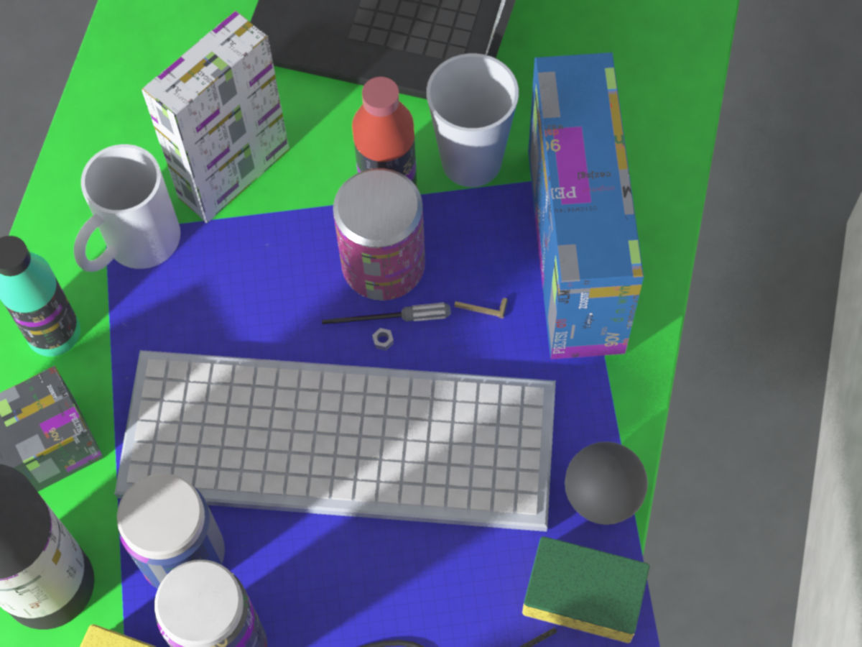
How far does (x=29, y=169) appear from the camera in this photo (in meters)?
2.461

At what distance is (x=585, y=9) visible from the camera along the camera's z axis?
150.0 cm

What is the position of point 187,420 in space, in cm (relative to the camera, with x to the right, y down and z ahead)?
(-20.4, 8.1, 131.2)

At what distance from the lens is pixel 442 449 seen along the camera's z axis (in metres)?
1.297

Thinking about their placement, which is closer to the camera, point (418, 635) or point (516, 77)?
point (418, 635)

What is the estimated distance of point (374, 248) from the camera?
4.199ft

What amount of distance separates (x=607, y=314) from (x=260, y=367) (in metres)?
0.299

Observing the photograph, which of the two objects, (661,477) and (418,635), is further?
(661,477)

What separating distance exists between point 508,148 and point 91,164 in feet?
1.242

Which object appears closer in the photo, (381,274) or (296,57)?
(381,274)

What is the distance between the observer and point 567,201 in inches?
48.79

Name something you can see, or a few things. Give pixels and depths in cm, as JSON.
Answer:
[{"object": "can", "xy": [380, 233], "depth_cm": 127.8}, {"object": "jar", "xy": [167, 525], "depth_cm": 117.6}]

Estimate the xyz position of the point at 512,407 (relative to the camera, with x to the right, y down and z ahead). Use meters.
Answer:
(0.069, 0.070, 1.312)

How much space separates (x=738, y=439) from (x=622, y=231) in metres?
1.093

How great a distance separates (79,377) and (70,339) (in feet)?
0.109

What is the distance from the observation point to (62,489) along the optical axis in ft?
4.288

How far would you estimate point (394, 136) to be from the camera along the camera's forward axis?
4.262ft

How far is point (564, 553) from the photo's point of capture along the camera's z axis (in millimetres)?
1239
